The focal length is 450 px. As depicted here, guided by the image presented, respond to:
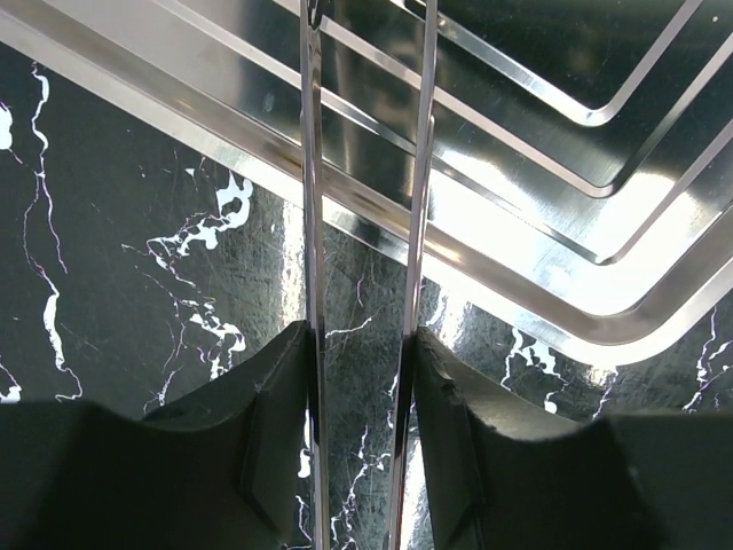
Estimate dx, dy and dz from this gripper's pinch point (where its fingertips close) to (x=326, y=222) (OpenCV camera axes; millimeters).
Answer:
(-17, -44, 51)

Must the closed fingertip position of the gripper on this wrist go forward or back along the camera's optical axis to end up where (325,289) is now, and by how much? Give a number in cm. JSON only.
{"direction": "forward", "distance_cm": 6.5}

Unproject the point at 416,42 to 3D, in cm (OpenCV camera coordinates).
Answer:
(1.8, -9.0, 16.8)

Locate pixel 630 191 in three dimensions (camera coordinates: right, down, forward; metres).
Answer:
(0.109, -0.036, 0.185)

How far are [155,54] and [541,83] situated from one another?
5.98 inches

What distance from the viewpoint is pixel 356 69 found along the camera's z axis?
0.569 feet

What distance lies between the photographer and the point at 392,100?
17.7 centimetres

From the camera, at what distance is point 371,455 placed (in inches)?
10.05

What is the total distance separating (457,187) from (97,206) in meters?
0.164

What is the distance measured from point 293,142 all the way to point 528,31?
9.9cm

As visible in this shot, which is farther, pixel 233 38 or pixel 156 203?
pixel 156 203

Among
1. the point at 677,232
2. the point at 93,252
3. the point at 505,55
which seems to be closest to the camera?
the point at 505,55

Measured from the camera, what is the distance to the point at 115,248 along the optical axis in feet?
0.699

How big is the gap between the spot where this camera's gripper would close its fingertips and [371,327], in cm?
7.2

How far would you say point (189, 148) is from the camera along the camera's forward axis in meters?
0.191

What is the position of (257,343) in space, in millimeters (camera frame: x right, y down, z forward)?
(-57, 33, 230)

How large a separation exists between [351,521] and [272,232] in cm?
19.3

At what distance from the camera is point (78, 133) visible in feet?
0.630

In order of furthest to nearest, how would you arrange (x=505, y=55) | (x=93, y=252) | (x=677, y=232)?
(x=93, y=252), (x=677, y=232), (x=505, y=55)

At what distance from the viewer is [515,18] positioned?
0.163 m

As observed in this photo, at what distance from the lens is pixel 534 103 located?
6.84 inches

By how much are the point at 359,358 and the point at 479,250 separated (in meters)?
0.082

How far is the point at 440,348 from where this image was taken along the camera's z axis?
0.119 metres

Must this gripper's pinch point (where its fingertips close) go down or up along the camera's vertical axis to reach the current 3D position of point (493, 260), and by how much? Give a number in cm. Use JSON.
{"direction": "up", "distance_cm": 2.8}

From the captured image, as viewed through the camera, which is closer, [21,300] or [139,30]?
[139,30]

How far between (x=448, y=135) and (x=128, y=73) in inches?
5.07

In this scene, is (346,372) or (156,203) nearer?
(156,203)
